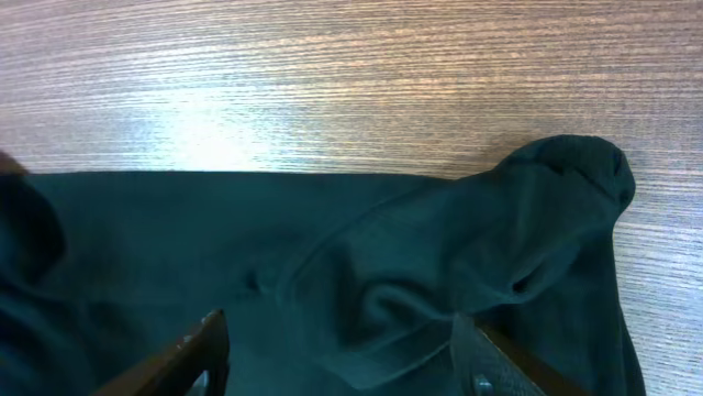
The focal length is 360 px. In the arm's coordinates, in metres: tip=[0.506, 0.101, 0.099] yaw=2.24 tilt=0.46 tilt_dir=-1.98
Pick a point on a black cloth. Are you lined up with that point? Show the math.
Black cloth: pixel (341, 262)
Where the gripper would land: (391, 257)
Gap right in the picture ≈ -0.029 m
Gap up in the picture ≈ -0.004 m
Picture right, in the arm's axes = (cos(yaw), sin(yaw)) = (cos(2.24), sin(2.24)) = (-0.620, 0.784)
Picture up, in the arm's axes = (-sin(yaw), cos(yaw)) = (-0.784, -0.620)
Move = gap right · picture right + gap up · picture up = -0.029 · (-0.620, 0.784) + (-0.004) · (-0.784, -0.620) = (0.021, -0.020) m
Target = tip + move = (0.506, 0.101) + (0.021, -0.020) = (0.527, 0.081) m
Length of the move = √(0.021² + (-0.020)²) = 0.029 m
Lined up (within 0.02 m)? 0.029 ≥ 0.02, so no
